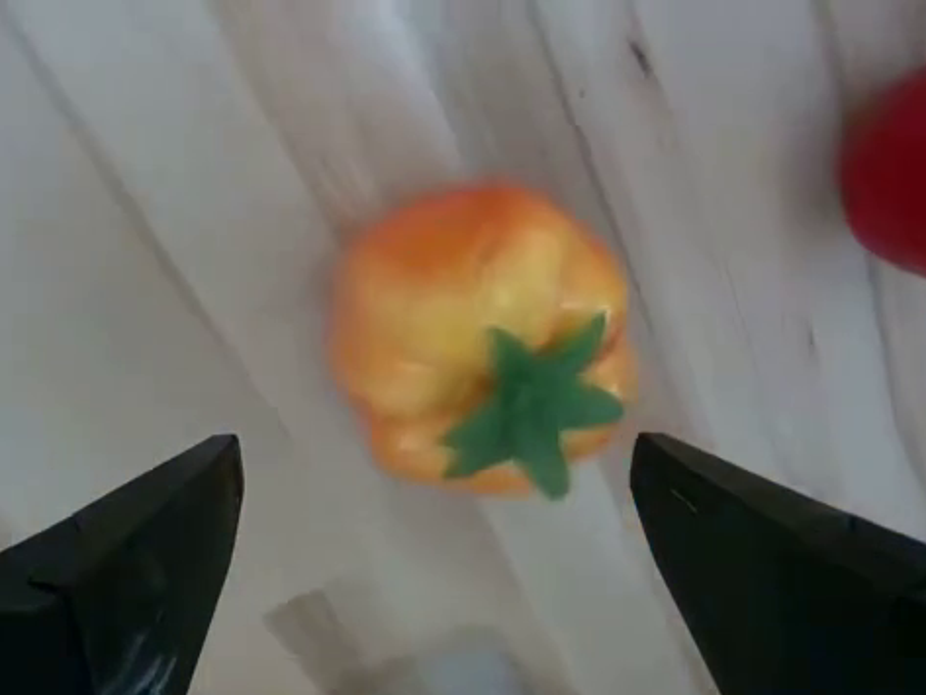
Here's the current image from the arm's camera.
Prompt: If a person described the red tomato near (923, 143) as being to the left of the orange tomato near (482, 351) here, did they get it right?
Response: no

Prompt: Rejecting the object shown higher in the frame, which of the orange tomato near (482, 351) or the red tomato near (923, 143) would be chosen?
Response: the orange tomato

Prompt: If a marble started at the red tomato near (923, 143) and rolled straight toward the right edge of the photo, would it cross the photo's centre line?
Response: no

